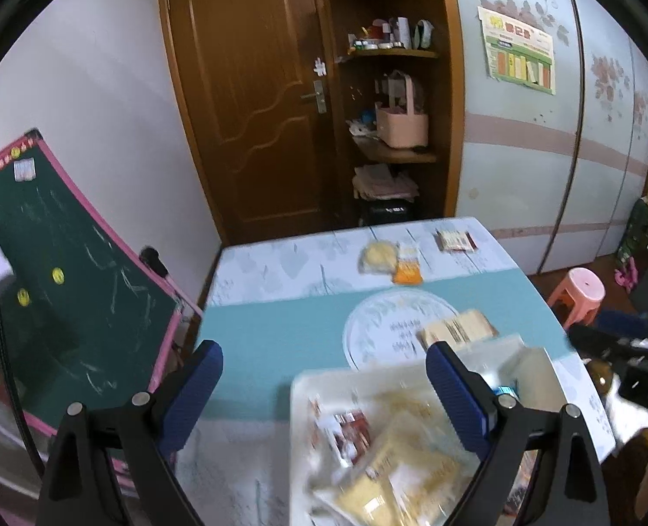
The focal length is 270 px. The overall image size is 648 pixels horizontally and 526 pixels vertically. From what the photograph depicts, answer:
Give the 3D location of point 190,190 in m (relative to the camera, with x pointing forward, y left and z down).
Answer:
(1.366, 0.768, -0.423)

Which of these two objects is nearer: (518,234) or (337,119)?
(518,234)

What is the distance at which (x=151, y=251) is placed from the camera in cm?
62.2

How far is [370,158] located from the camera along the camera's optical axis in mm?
983

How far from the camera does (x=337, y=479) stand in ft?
0.670

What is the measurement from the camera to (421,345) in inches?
14.80

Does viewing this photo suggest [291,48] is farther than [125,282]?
Yes

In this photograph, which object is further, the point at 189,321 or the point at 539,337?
the point at 189,321

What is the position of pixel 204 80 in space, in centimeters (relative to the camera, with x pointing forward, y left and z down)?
(112.4, 66.1, -102.3)

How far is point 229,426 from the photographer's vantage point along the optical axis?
305mm

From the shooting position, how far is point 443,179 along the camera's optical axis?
3.103 feet

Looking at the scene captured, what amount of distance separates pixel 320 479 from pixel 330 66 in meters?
1.566

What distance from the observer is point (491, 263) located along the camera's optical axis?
49.2cm

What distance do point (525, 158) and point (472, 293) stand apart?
0.880m

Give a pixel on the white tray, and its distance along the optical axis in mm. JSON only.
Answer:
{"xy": [323, 380], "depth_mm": 277}

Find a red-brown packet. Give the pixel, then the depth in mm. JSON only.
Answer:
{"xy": [348, 432], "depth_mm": 245}

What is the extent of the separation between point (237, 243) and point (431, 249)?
1.539m

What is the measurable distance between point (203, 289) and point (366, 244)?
117.8 cm

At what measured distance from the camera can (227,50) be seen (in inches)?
40.54
